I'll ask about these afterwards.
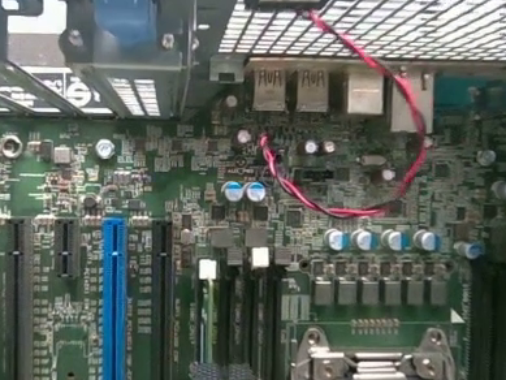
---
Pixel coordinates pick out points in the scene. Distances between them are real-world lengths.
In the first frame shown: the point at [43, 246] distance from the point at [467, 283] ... 7.6 inches
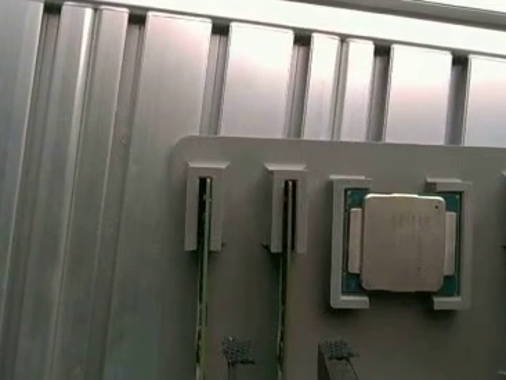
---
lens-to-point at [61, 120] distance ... 10.1 inches
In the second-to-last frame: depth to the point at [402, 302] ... 9.5 inches
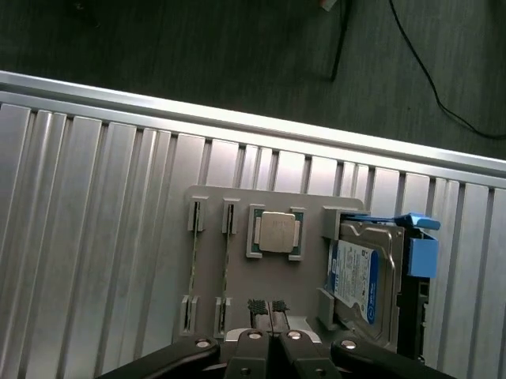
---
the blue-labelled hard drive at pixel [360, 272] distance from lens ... 10.7 inches
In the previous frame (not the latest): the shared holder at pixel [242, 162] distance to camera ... 10.0 inches
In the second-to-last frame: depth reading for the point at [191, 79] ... 10.1 inches
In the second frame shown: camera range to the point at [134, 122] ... 10.1 inches
